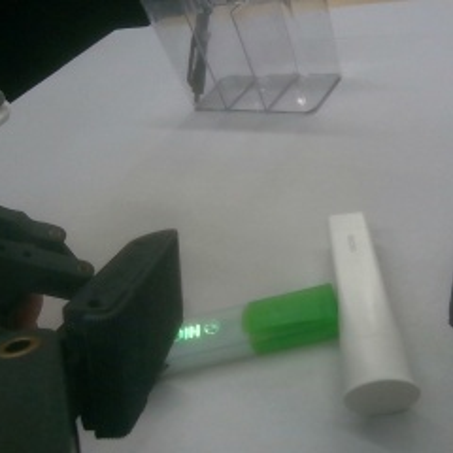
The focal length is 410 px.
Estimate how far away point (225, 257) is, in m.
0.23
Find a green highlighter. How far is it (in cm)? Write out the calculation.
Position in the image: (285, 321)
Edge pixels: (244, 306), (256, 354)
Span in pixels = sqrt((256 - 244)^2 + (354 - 306)^2) = 49 px
Real span: about 2.1 cm
Depth = focal length * real span / span in pixels = 410 * 2.1 / 49 = 17.6 cm
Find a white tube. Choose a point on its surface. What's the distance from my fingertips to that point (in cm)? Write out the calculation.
Where the fingertips would meet: at (311, 250), depth: about 11.2 cm
White tube: at (384, 391), depth: about 14.0 cm
Ahead = object depth - fingertip depth = 14.0 - 11.2 = 2.8 cm
Right of the fingertips: about 2.7 cm
Down from the fingertips: about 5.0 cm
Distance = sqrt(ahead^2 + right^2 + down^2) = sqrt(2.8^2 + 2.7^2 + 5.0^2) = 6.3 cm
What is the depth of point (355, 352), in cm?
14.6
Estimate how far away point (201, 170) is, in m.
0.30
